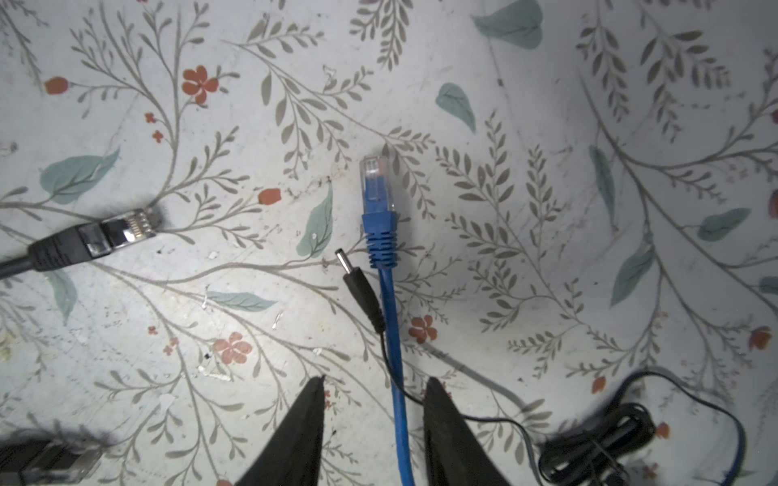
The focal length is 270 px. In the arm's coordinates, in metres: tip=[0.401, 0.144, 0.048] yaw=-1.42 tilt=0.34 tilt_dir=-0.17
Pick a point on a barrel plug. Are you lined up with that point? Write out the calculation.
Barrel plug: at (358, 286)
Going straight down, the gripper lands at: (362, 336)
Offset right in the picture ~ -0.003 m
Offset up in the picture ~ 0.028 m
Picture right, in the arm's axes = (cos(yaw), sin(yaw)) = (cos(-1.42), sin(-1.42)) = (0.150, -0.989)
Picture up, in the arm's axes = (-sin(yaw), cos(yaw)) = (0.989, 0.150)
Move = offset right * picture right + offset up * picture up = -0.003 * (0.150, -0.989) + 0.028 * (0.989, 0.150) = (0.027, 0.007) m
New position = tip + move = (0.401, 0.144) + (0.027, 0.007) = (0.428, 0.151) m
Length of the move = sqrt(0.027**2 + 0.007**2) = 0.028 m
Lined up (within 0.02 m)? 0.028 >= 0.02, so no
